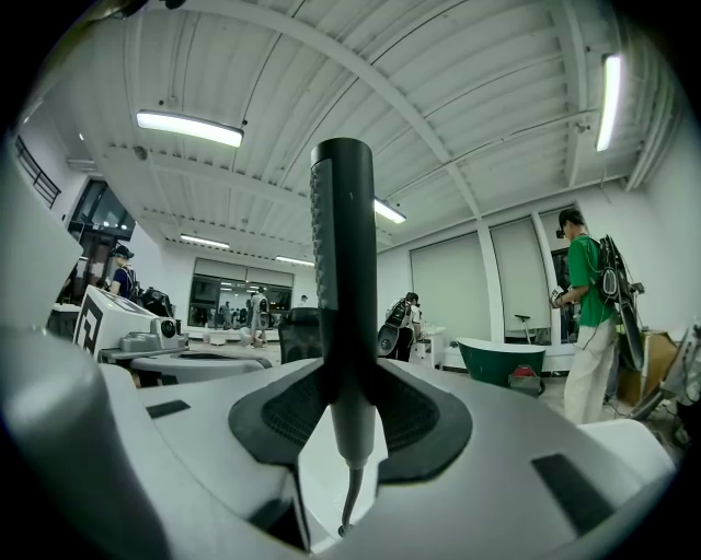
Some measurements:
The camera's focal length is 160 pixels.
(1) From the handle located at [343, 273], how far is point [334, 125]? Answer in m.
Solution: Around 2.022 m.
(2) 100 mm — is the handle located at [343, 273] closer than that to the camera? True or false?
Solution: true
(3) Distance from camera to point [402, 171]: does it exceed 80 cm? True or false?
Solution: true
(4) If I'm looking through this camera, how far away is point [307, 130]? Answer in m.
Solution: I'd estimate 1.373 m.
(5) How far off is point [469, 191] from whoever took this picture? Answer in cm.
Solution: The depth is 196.7 cm.
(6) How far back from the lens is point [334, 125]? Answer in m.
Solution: Looks like 1.331 m.
